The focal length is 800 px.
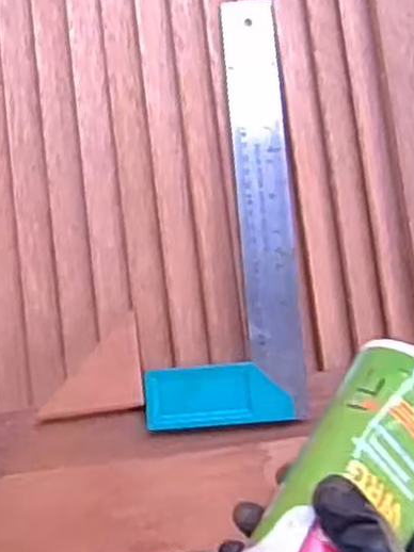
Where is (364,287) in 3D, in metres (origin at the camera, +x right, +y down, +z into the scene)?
(0.113, 0.007, 0.577)

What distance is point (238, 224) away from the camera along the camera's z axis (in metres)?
0.56

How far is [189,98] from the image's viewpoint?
0.58 m

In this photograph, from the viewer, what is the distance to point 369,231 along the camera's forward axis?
0.58m

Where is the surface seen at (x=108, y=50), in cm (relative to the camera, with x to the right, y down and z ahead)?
(-7.3, -16.7, 57.7)

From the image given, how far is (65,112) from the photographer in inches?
22.67

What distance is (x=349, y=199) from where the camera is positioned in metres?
0.58

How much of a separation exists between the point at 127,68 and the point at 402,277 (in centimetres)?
25.1

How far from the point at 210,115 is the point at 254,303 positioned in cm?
14.1

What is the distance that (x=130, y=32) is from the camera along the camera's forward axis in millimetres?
578

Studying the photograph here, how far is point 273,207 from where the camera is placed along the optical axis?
1.859ft

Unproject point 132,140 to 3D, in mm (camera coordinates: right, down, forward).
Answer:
(-54, -100, 577)

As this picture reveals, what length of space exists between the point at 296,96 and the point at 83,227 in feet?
0.60

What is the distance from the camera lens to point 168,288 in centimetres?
57.4

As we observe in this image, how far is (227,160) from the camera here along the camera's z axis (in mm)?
573

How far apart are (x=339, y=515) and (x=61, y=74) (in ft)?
1.21

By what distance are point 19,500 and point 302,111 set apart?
33.5cm

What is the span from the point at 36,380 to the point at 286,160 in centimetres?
23.7
